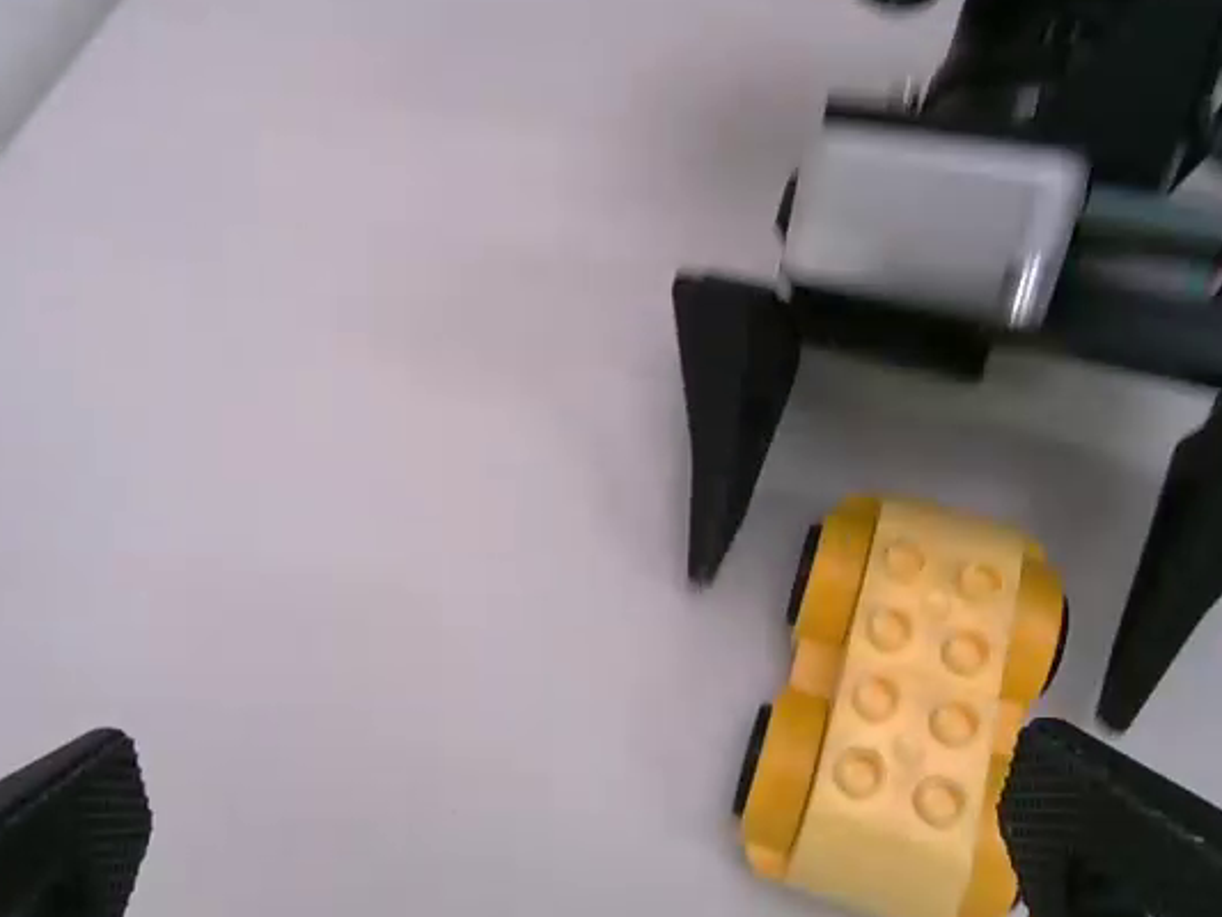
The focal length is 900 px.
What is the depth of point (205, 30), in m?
0.388
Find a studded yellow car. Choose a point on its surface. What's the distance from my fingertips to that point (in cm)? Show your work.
Where the fingertips would meet: at (576, 775), depth ~ 9.5 cm
Studded yellow car: at (909, 714), depth ~ 18.4 cm
Forward = object depth - fingertip depth = 18.4 - 9.5 = 8.9 cm
Right of the fingertips ~ 6.9 cm
Down from the fingertips ~ 2.0 cm
Distance = sqrt(forward**2 + right**2 + down**2) = sqrt(8.9**2 + 6.9**2 + 2.0**2) = 11.4 cm
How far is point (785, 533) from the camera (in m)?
0.249
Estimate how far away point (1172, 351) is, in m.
0.170
